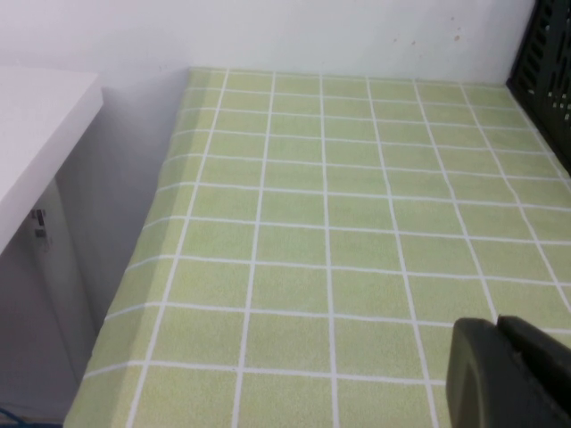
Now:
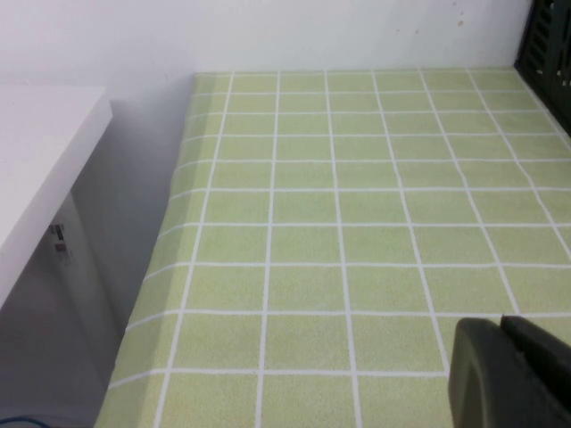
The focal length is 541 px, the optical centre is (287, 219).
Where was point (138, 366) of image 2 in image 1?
[116, 357]
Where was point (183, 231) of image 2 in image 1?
[169, 223]
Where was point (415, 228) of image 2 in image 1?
[401, 236]
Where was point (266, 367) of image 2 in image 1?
[246, 365]
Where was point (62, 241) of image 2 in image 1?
[43, 227]
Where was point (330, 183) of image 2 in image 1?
[320, 186]
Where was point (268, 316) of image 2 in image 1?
[251, 315]
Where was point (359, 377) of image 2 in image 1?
[339, 380]
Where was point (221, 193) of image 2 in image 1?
[210, 189]
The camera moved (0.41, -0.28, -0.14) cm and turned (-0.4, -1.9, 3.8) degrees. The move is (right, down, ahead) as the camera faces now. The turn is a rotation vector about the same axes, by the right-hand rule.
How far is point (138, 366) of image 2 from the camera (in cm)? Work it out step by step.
Match in image 1: (116, 357)
Lens distortion: small
Corrected for the turn = (116, 357) rotated by (0.4, 1.9, -3.8) degrees = (145, 362)
Shift in x = 145 - 138 = 7 px, too small to triangulate
Depth by eye ≈ 28.8 cm
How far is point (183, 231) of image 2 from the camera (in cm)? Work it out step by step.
Match in image 1: (169, 223)
Lens distortion: small
Corrected for the turn = (169, 223) rotated by (0.4, 1.9, -3.8) degrees = (188, 226)
Shift in x = 188 - 183 = 5 px, too small to triangulate
Depth by eye ≈ 37.6 cm
